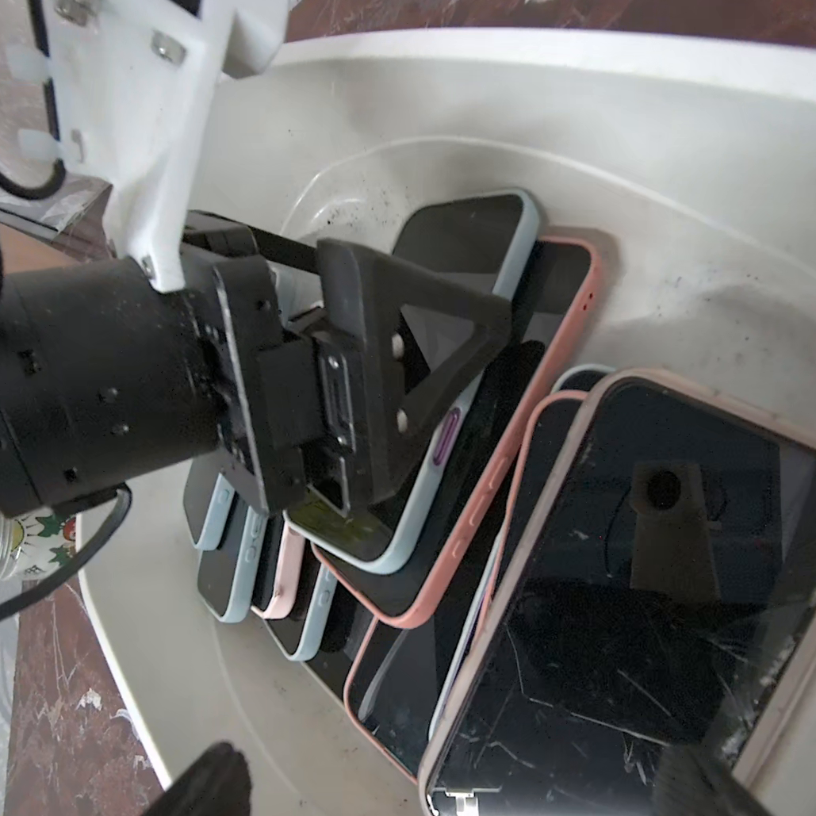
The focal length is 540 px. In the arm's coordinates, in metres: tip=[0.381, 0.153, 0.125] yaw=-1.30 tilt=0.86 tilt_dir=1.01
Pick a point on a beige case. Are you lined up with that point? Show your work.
Beige case: at (655, 599)
Going straight down, the gripper lands at: (620, 676)
Gap right in the image ≈ 0.011 m
Gap up in the image ≈ 0.021 m
Image right, in the arm's axes = (cos(yaw), sin(yaw)) = (cos(-1.30), sin(-1.30)) = (0.267, -0.964)
Image up, in the arm's axes = (-sin(yaw), cos(yaw)) = (0.964, 0.267)
Move = gap right × image right + gap up × image up = 0.011 × (0.267, -0.964) + 0.021 × (0.964, 0.267) = (0.023, -0.005) m
Target = tip + move = (0.381, 0.153) + (0.023, -0.005) = (0.404, 0.148) m
Length of the move = √(0.023² + (-0.005)²) = 0.024 m
Lined up (within 0.02 m)? 0.024 ≥ 0.02, so no
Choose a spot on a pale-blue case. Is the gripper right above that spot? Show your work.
Pale-blue case: at (466, 227)
Going straight down, the gripper lands at: (620, 676)
Gap right in the image ≈ -0.058 m
Gap up in the image ≈ 0.152 m
Image right, in the arm's axes = (cos(yaw), sin(yaw)) = (cos(-1.30), sin(-1.30)) = (0.267, -0.964)
Image up, in the arm's axes = (-sin(yaw), cos(yaw)) = (0.964, 0.267)
Move = gap right × image right + gap up × image up = -0.058 × (0.267, -0.964) + 0.152 × (0.964, 0.267) = (0.131, 0.096) m
Target = tip + move = (0.381, 0.153) + (0.131, 0.096) = (0.512, 0.249) m
Length of the move = √(0.131² + 0.096²) = 0.162 m
Lined up (within 0.02 m)? 0.162 ≥ 0.02, so no
